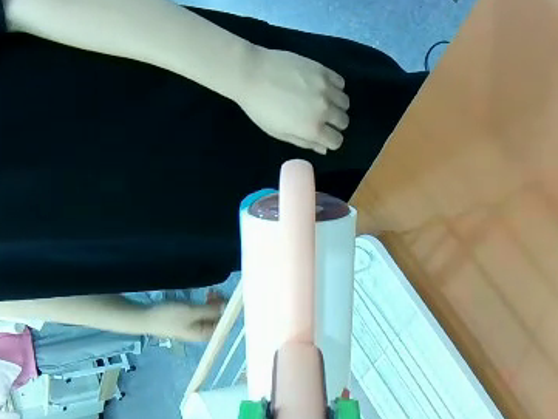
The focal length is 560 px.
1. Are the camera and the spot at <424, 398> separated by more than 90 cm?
nope
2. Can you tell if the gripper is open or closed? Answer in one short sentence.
No, only one finger-like part is clearly visible, so it can't be told for sure.
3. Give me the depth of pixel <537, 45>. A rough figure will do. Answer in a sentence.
It's about 42 cm away.
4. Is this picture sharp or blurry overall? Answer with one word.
Blurry
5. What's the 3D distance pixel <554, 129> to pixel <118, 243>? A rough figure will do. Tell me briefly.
Roughly 46 cm.
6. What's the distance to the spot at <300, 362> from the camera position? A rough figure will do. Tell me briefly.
17 cm from the camera.
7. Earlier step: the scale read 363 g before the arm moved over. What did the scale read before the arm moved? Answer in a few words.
It read 363 g.
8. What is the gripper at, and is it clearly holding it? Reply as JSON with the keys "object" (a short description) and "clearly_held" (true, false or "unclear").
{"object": "white cylinder with a dark reddish-brown top", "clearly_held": "unclear"}
